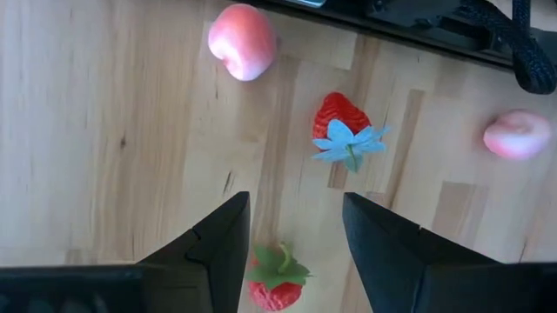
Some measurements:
<question>To be placed on the pale-leafed strawberry seen at <343, 122>, does the pink peach have to go down or up in the frame?</question>
<answer>Down.</answer>
<question>Considering only the vertical axis of the image, is the pink peach down or up from the green-leafed strawberry seen at <278, 283>?</question>
<answer>Up.</answer>
<question>would the gripper's fingertips end up beyond the pink peach after going 20 mm forward? Return a boolean.</question>
<answer>False</answer>
<question>Would a rightward motion of the gripper carry it toward the pink peach? Return a boolean.</question>
<answer>False</answer>
